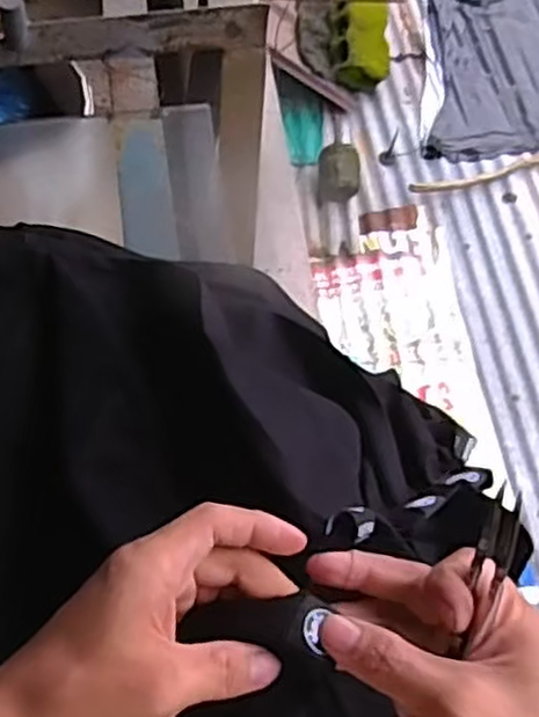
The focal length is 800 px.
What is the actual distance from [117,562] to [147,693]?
53 millimetres

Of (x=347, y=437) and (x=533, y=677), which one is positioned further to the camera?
(x=347, y=437)

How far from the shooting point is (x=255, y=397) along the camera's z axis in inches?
17.80

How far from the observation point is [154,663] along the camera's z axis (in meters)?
0.307

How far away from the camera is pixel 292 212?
1.568m

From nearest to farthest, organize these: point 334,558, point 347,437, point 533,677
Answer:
point 533,677
point 334,558
point 347,437

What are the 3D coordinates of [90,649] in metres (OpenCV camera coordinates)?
(-0.072, 0.117, 0.307)

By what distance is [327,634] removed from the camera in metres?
0.343

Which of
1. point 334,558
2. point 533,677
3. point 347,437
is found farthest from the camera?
point 347,437

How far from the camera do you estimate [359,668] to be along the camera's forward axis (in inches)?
13.16

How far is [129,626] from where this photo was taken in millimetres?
310

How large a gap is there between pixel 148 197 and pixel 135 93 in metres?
0.131

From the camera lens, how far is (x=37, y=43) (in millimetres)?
821

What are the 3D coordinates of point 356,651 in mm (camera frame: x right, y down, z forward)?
(35, 124, 337)

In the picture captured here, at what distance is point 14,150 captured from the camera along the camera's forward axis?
145.0 centimetres

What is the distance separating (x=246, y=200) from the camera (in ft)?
3.205

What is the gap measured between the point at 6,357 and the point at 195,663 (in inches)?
11.79

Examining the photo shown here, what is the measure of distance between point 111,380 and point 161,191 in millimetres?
317

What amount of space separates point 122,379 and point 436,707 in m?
0.291

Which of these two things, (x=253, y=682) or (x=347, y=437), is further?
(x=347, y=437)

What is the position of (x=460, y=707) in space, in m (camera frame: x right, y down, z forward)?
(0.071, 0.133, 0.311)

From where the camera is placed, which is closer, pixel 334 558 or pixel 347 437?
pixel 334 558

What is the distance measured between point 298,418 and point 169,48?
54.9cm
